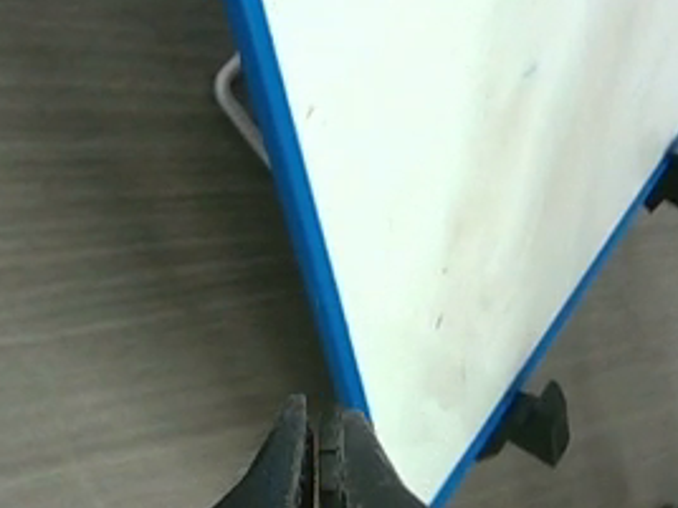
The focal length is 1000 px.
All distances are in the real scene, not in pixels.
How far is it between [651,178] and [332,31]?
229 millimetres

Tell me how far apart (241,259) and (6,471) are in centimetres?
9.6

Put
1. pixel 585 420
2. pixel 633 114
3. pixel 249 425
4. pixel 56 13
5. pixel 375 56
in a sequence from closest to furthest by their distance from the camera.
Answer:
pixel 375 56 → pixel 56 13 → pixel 249 425 → pixel 633 114 → pixel 585 420

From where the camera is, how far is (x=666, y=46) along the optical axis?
0.380 meters

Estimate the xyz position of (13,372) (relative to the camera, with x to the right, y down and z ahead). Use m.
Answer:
(-0.084, 0.031, 0.256)

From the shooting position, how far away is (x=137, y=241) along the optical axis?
0.935 feet

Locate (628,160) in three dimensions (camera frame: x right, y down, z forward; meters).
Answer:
(0.107, -0.034, 0.368)

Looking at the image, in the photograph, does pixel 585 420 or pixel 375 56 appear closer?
pixel 375 56

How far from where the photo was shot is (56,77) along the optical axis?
27.6 cm

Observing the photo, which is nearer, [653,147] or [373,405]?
[373,405]

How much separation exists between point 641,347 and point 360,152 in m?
0.256

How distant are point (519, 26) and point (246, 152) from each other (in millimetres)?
94

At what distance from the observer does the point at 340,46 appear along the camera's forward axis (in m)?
0.212

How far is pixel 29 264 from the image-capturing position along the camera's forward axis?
263 millimetres

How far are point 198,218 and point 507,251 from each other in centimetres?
9.3

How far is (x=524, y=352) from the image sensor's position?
1.070ft

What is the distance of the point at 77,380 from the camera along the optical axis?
267 millimetres

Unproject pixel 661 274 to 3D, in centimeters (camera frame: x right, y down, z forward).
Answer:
(14.9, 1.0, 45.7)

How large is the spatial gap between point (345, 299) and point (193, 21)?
122 mm

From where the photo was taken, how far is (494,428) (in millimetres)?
322

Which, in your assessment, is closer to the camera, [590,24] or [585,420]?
[590,24]

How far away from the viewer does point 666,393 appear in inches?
17.60

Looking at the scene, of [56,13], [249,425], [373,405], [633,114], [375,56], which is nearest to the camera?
[375,56]
